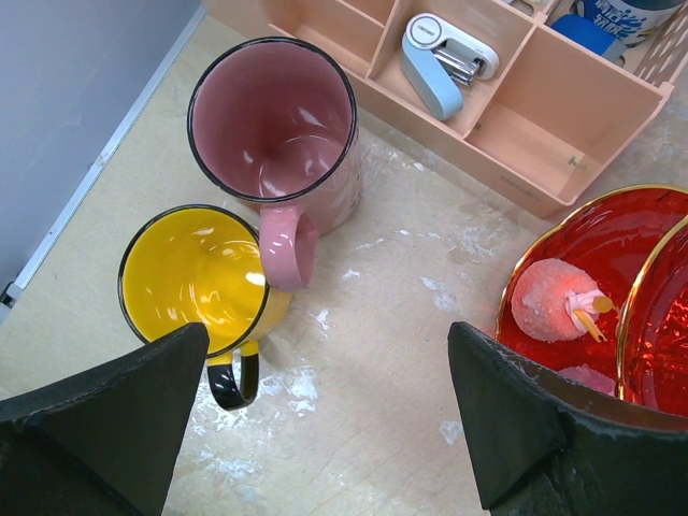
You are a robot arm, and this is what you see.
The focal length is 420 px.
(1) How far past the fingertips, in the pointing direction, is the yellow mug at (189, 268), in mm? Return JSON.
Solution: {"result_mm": 120}
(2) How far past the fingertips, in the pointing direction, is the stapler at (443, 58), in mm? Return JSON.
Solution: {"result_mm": 208}
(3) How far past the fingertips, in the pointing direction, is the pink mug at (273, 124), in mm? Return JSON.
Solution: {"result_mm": 177}
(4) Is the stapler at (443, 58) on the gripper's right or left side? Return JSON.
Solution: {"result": "right"}
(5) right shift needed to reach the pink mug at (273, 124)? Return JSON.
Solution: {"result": false}
